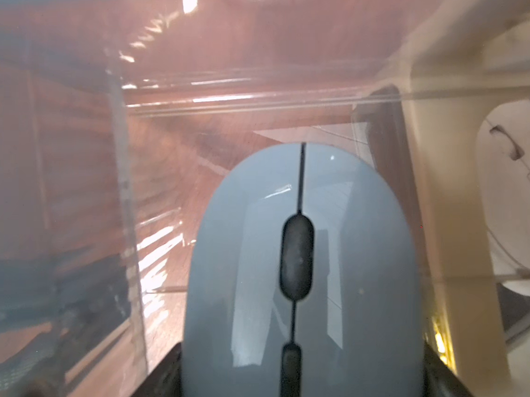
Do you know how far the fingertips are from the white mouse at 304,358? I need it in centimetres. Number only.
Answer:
2.4
